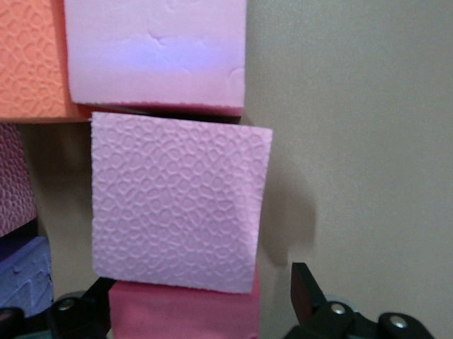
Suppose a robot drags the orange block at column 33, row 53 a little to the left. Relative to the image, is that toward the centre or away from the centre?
away from the centre
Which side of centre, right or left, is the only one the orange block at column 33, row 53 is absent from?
right
